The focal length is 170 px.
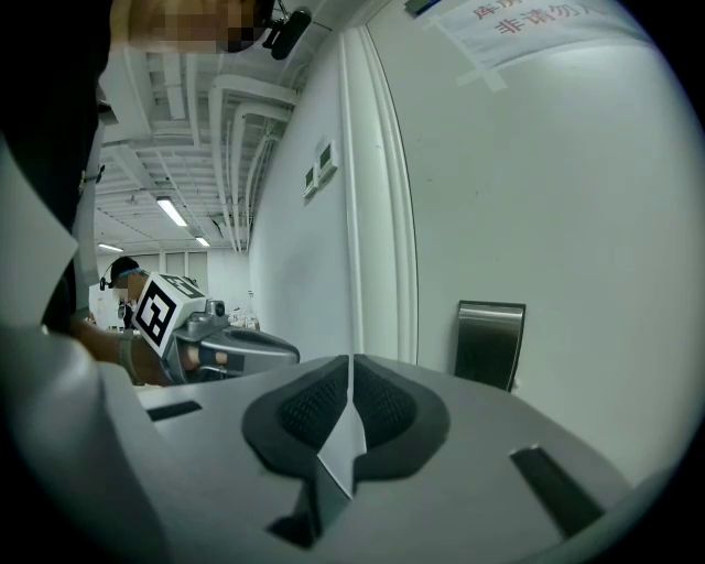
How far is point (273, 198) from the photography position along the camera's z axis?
1.088 meters

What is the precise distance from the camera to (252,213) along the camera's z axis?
260.3 cm

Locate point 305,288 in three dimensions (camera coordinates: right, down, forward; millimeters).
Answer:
(-163, 33, 555)

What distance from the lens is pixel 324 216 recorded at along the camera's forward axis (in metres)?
0.426

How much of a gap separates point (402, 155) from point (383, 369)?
279 mm

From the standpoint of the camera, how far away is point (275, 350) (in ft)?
0.529

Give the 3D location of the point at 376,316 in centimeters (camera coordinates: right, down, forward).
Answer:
(3.7, 6.2, 26.2)

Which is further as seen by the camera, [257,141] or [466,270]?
[257,141]

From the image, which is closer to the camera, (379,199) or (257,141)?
(379,199)

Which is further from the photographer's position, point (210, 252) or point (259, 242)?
point (210, 252)

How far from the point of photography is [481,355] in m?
0.141

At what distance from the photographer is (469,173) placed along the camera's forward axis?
0.147 m

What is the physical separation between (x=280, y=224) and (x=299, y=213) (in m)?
0.344

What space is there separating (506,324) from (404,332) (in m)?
0.135

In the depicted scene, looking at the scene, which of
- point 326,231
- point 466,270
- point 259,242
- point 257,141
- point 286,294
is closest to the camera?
point 466,270

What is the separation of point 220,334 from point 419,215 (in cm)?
29.1

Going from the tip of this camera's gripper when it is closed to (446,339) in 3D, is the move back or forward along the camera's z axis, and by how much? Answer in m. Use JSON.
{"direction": "forward", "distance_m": 0.080}

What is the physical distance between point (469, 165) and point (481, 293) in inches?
5.72

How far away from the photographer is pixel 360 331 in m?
0.282

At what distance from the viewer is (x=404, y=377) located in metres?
0.078

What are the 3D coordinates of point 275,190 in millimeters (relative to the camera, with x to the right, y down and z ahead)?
(-546, -625, 1034)

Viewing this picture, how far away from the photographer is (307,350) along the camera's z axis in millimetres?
578

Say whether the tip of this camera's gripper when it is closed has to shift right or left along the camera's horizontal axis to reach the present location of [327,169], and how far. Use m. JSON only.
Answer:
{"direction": "left", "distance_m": 0.058}

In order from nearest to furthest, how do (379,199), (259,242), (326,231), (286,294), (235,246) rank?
(379,199) → (326,231) → (286,294) → (259,242) → (235,246)

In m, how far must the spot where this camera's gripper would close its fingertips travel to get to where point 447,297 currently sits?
0.147

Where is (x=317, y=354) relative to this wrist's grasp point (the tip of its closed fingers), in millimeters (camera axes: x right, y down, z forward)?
(-106, 189, 392)

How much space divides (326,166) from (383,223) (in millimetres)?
274
